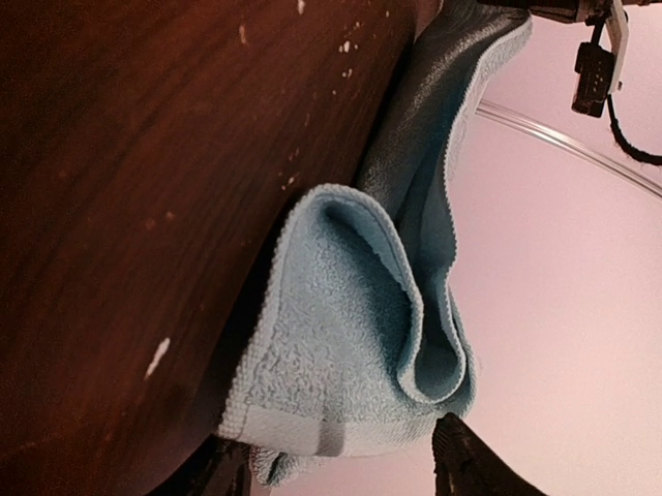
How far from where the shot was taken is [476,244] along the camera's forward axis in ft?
2.198

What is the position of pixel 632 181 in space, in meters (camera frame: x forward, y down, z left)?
(0.787, -0.196, -0.900)

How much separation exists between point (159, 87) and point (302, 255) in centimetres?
7.0

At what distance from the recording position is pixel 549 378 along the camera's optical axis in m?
0.547

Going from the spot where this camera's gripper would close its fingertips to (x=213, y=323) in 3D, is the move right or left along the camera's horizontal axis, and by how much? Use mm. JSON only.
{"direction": "left", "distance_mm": 32}

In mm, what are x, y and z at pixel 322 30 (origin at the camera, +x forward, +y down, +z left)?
(81, -57, 4)

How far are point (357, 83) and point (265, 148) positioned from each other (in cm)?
8.1

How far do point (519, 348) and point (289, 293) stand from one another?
2.047 feet

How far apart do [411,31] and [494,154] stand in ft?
2.161

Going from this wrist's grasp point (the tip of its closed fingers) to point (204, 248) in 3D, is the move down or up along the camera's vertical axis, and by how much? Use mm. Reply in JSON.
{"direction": "up", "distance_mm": 54}

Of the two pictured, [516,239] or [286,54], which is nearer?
[286,54]

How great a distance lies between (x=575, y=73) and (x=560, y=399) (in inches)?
28.80

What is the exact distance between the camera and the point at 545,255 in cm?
66.7

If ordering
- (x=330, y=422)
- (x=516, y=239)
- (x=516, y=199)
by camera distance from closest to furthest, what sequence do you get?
(x=330, y=422) → (x=516, y=239) → (x=516, y=199)

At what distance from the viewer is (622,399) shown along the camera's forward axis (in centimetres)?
52.0

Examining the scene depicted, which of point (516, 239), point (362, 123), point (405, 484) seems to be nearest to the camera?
point (362, 123)

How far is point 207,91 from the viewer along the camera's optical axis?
0.048m

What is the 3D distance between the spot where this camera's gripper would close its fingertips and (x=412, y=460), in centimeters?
50.3

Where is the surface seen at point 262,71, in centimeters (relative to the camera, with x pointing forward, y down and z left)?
(6.1, -3.4, 1.4)

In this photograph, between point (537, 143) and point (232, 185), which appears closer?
point (232, 185)

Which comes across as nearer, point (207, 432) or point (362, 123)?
point (207, 432)

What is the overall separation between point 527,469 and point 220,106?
690 mm

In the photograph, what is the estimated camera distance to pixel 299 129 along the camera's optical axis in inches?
3.70

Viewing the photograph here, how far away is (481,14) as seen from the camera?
20.0cm

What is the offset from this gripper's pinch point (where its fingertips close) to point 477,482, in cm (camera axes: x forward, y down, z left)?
(-3.6, -0.6, -2.7)

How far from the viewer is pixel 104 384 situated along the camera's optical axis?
4.4 centimetres

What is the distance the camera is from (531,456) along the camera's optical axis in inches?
18.91
